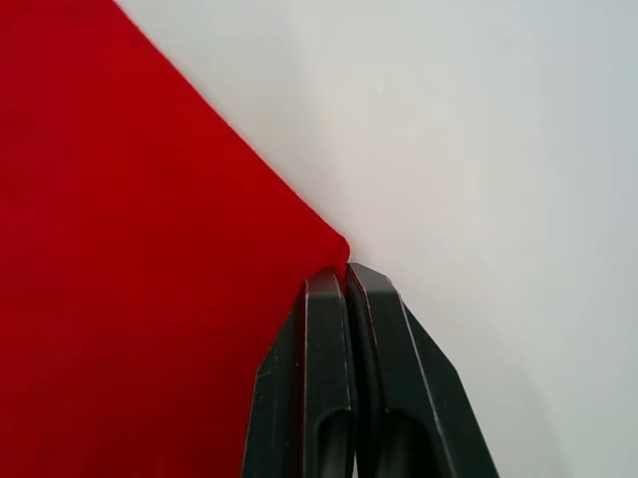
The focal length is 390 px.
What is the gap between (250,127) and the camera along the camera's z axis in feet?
0.37

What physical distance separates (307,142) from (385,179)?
0.080 ft

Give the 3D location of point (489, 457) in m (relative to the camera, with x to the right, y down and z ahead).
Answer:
(0.023, 0.031, 0.054)

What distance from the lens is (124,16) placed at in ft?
0.41

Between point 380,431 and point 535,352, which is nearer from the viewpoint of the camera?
point 380,431

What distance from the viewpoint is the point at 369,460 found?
0.06 m

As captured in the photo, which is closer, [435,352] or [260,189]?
[435,352]

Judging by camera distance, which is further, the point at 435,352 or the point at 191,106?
the point at 191,106

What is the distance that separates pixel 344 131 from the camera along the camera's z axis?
113 millimetres

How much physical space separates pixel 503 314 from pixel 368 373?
5.0 centimetres

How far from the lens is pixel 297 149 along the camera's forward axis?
0.362ft

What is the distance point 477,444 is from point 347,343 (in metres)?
0.02

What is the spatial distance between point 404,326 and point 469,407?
0.053ft

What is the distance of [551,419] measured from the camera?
8.8cm

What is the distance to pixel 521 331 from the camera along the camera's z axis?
0.309ft

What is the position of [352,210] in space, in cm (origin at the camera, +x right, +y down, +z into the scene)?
(0.9, -0.7, 10.5)

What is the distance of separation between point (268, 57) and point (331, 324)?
0.298 feet

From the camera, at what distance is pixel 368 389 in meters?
0.06

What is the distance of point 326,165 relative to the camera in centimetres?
10.9

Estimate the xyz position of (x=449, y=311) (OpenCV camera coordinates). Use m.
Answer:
(0.032, 0.018, 0.096)

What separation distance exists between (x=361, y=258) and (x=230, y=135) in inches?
2.22
